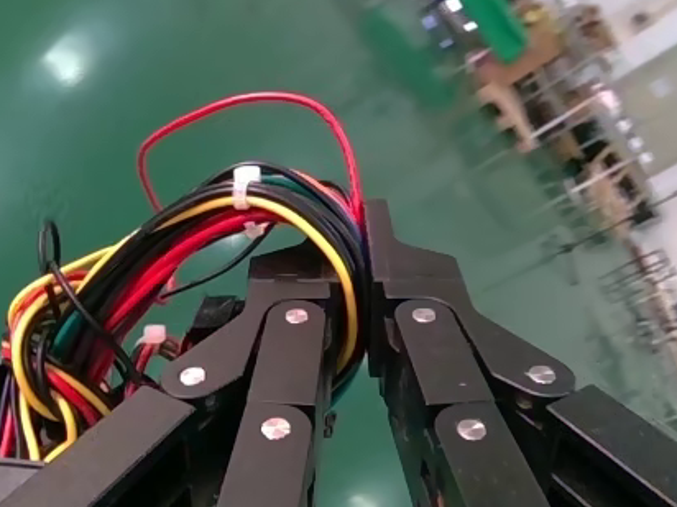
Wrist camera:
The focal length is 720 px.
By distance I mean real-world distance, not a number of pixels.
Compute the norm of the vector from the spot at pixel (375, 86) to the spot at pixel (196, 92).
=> Approximately 1.78 m.
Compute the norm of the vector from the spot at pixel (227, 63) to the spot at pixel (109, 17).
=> Approximately 0.57 m.
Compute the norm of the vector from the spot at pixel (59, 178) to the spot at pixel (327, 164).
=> Approximately 1.30 m.
